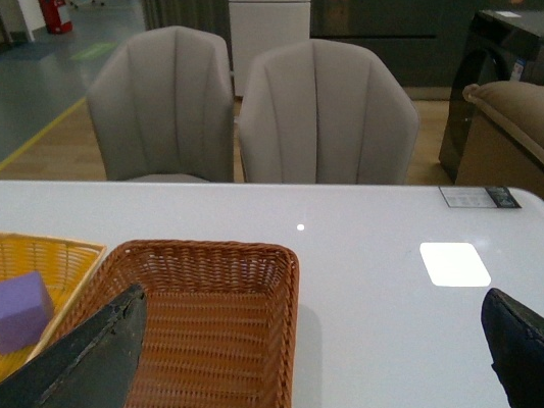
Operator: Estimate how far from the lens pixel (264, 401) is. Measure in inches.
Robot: roughly 15.7 inches
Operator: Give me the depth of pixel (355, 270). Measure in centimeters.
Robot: roughly 60.2 centimeters
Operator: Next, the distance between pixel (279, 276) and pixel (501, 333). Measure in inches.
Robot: roughly 17.1 inches
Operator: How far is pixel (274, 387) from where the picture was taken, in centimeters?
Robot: roughly 39.5 centimeters
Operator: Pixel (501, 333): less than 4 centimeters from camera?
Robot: no
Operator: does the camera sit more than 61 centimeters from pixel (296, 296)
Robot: no
